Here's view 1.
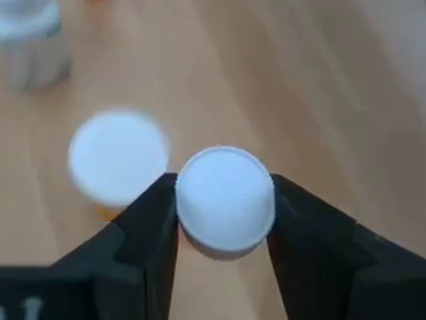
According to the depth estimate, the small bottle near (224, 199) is 91 mm from the camera.
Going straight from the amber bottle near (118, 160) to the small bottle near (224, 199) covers 87 mm.
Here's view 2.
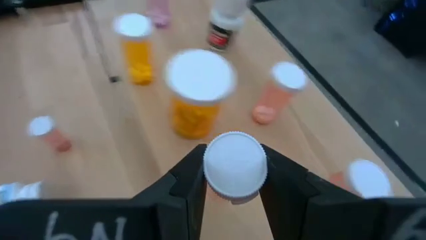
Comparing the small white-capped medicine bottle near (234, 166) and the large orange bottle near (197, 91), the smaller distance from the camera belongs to the small white-capped medicine bottle.
